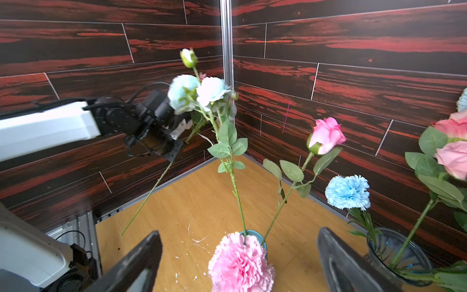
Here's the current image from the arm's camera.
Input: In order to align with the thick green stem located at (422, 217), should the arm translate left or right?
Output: right
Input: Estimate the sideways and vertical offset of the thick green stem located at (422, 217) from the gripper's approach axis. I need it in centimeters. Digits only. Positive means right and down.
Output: [35.7, 17.0]
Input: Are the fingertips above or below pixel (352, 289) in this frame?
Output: Above.
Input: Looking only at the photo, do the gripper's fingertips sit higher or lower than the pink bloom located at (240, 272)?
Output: Higher.
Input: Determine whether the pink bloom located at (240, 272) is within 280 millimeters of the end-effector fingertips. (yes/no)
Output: Yes.
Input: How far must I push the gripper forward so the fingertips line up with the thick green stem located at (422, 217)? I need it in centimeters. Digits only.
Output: 16.3
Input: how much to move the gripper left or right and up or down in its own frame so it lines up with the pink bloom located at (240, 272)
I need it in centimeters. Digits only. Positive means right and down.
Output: [0.4, 11.0]
